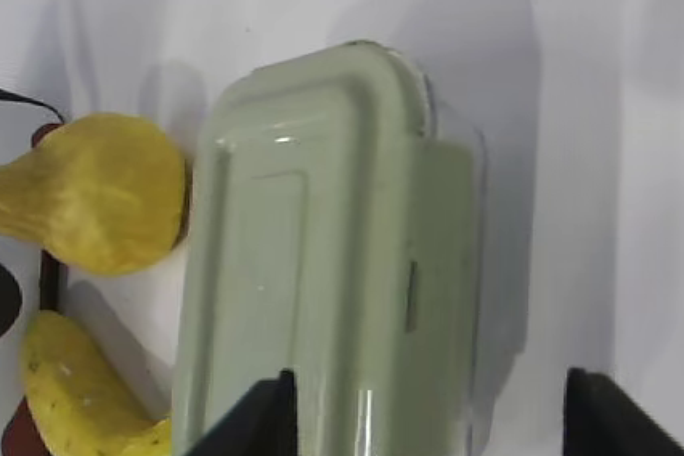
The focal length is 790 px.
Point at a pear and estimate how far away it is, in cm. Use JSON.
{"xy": [95, 195], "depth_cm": 33.0}
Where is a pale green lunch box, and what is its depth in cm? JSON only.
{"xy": [334, 267], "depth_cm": 21.2}
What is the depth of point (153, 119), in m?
0.403
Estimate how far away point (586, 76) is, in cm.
23.7
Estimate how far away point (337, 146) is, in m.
0.214
